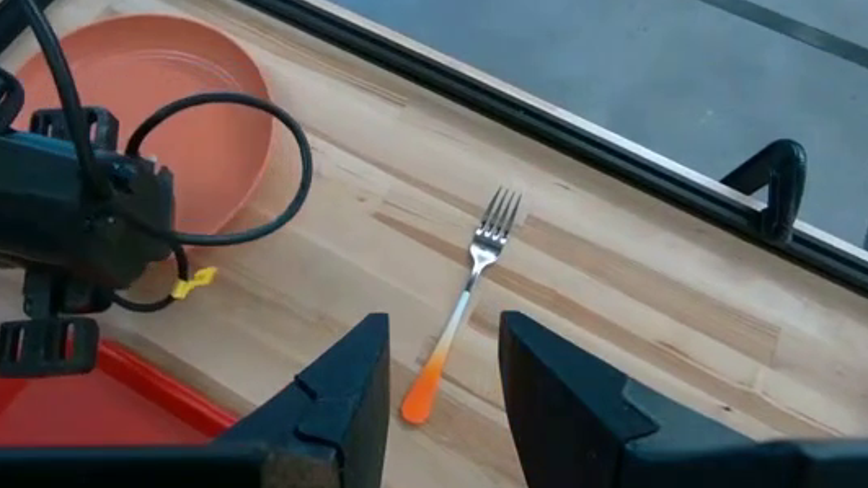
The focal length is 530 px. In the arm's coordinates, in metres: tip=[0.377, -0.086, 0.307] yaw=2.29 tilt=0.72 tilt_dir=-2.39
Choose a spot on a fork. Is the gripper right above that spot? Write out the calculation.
Fork: pixel (459, 302)
Spot straight below the gripper: (423, 413)
Gap right in the picture ≈ 0.030 m
Gap up in the picture ≈ 0.087 m
Picture right, in the arm's axes = (cos(yaw), sin(yaw)) = (cos(2.29), sin(2.29)) = (-0.659, 0.752)
Picture up, in the arm's axes = (-sin(yaw), cos(yaw)) = (-0.752, -0.659)
Move = gap right × picture right + gap up × picture up = 0.030 × (-0.659, 0.752) + 0.087 × (-0.752, -0.659) = (-0.085, -0.035) m
Goal = tip + move = (0.377, -0.086) + (-0.085, -0.035) = (0.292, -0.121) m
Length of the move = √((-0.085)² + (-0.035)²) = 0.092 m
Lined up (within 0.02 m)? 0.092 ≥ 0.02, so no
